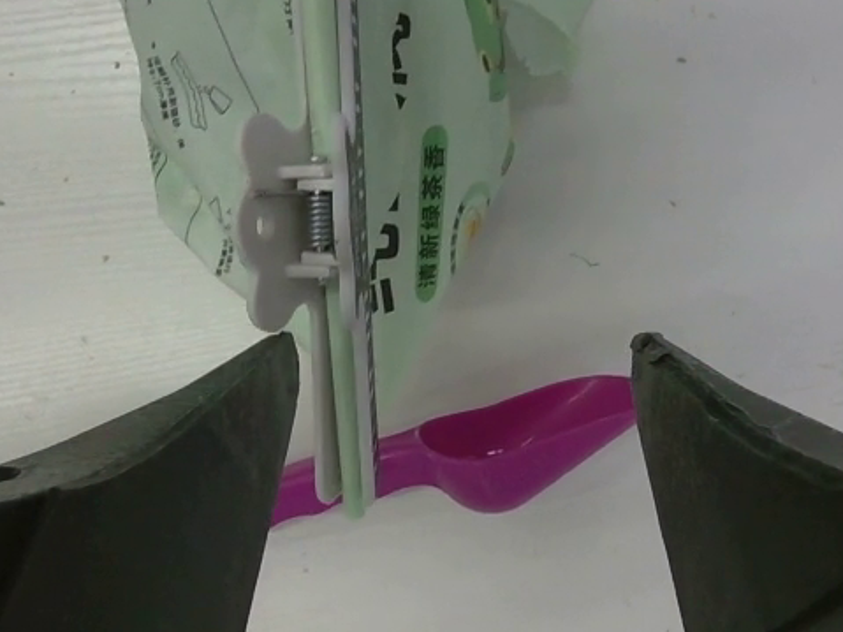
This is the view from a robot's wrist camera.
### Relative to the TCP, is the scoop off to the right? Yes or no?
Yes.

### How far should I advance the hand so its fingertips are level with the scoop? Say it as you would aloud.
Five centimetres.

